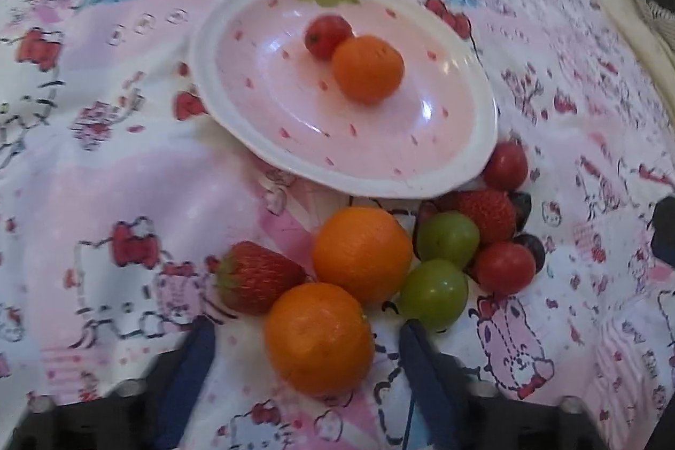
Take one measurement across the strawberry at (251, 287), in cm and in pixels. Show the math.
Actual size ~ 2.8 cm
Opposite edges: (238, 311), (273, 251)
Size in pixels = sqrt((273 - 238)**2 + (311 - 251)**2) = 69 px
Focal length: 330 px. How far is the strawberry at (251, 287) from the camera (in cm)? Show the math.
Depth = focal length * actual size / size in pixels = 330 * 2.8 / 69 = 13.4 cm
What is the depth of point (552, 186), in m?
0.18
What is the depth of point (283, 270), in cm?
13.0
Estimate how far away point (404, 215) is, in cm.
16.9
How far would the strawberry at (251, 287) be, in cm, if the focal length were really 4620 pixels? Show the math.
Depth = focal length * actual size / size in pixels = 4620 * 2.8 / 69 = 187.5 cm
